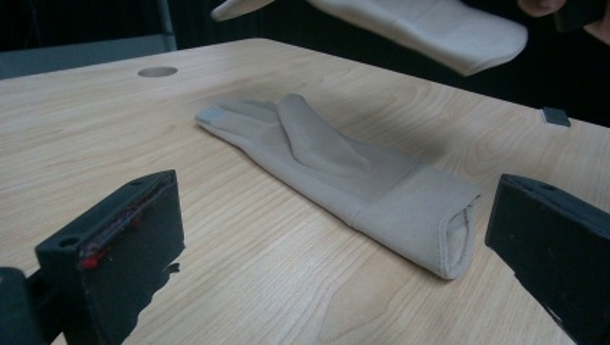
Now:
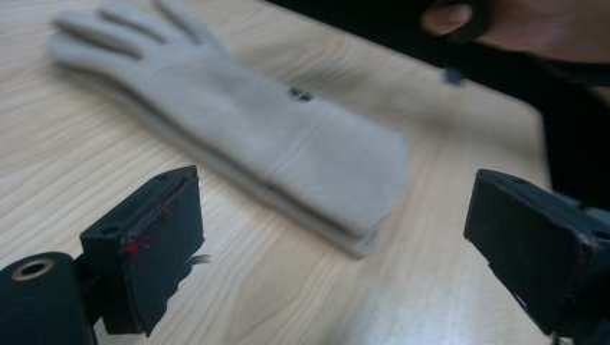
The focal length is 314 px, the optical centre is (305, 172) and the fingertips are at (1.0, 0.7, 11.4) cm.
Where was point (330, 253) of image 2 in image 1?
[417, 276]
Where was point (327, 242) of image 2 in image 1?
[414, 265]
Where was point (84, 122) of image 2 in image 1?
[213, 162]
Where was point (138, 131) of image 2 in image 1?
[251, 169]
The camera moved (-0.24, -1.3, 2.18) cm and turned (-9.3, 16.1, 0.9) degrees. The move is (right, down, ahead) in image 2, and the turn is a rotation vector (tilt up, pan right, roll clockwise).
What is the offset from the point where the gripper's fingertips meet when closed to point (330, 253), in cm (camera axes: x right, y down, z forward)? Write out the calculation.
Match in image 1: (417, 276)
Lens distortion: small
Without the rotation = (417, 276) rotated by (9.3, -16.1, -0.9) degrees = (323, 217)
Shift in y = 217 − 253 = -36 px
Pixels from centre = 217 − 172 = 45 px
Depth = (focal length × move down − pixels from centre × move ahead) ÷ shift = (314 × (-1.3) − 45 × 2.18) ÷ (-36) = (-408.2 − 98.1) ÷ (-36) = -506.3 ÷ (-36) = 14.1 cm
Right of the camera = (x − centre x) × depth ÷ focal length = (330 − 305) × 14.1 ÷ 314 = 1.1 cm
Down from the camera = (y − centre y) × depth ÷ focal length = (253 − 172) × 14.1 ÷ 314 = 3.6 cm
From the fingertips = (right, down, depth) − fingertips = (1.1, 3.6, 14.1) − (1.0, 0.7, 11.4) = (0.1, 2.9, 2.7) cm
Between the fingers? no
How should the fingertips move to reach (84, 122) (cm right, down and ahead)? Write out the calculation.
Match in image 1: (213, 162)
Lens distortion: small, but the parallax is too slight for a reliable depth
Estimated depth ≈ 18.5 cm
Right of the camera ≈ -13.2 cm
Down from the camera ≈ -3.0 cm
From the fingertips = (right, down, depth) − fingertips = (-13.2, -3.0, 18.5) − (1.0, 0.7, 11.4) = (-14.2, -3.7, 7.1) cm
Between the fingers? no
